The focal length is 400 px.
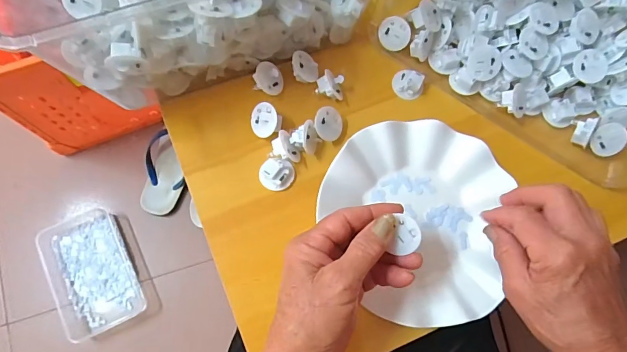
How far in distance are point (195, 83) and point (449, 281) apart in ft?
1.02

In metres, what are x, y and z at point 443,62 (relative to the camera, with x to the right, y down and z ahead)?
(0.133, -0.116, 0.410)

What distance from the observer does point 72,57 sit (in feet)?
1.05

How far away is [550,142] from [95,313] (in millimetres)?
849

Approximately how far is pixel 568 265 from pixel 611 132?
19.9cm

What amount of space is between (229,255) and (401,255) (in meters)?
0.16

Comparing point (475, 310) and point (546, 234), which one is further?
point (475, 310)

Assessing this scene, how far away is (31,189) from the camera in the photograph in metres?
0.87

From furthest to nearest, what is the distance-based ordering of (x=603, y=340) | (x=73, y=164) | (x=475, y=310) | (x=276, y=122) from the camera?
(x=73, y=164) → (x=276, y=122) → (x=475, y=310) → (x=603, y=340)

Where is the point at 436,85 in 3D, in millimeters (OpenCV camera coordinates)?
(129, -93, 416)

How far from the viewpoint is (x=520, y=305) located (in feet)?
0.94

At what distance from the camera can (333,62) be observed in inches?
16.54

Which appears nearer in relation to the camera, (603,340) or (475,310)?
(603,340)

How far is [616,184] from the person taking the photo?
384mm

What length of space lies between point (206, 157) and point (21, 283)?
71.3cm

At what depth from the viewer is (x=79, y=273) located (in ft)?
2.69

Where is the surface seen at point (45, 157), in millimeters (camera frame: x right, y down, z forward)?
(-584, -38, 884)

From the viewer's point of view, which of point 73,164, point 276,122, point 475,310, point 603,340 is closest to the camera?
point 603,340

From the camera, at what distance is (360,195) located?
374 millimetres

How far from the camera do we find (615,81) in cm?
39.7

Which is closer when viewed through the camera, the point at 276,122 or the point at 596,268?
the point at 596,268

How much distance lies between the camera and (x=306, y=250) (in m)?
0.28

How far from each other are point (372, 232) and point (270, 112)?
161mm
